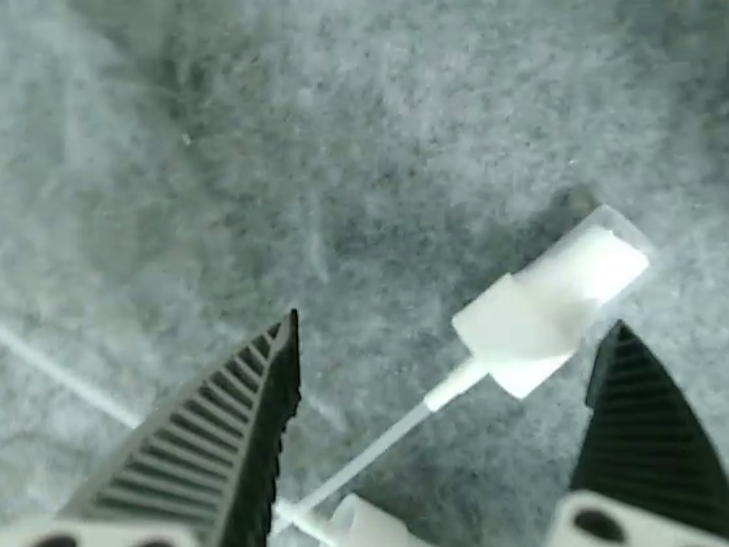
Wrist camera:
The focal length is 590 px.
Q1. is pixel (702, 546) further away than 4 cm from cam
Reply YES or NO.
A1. YES

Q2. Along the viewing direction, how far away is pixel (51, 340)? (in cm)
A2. 18 cm

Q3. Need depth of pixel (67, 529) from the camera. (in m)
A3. 0.07 m

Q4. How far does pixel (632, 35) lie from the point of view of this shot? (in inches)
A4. 5 in

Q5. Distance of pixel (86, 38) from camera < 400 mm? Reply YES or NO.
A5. YES

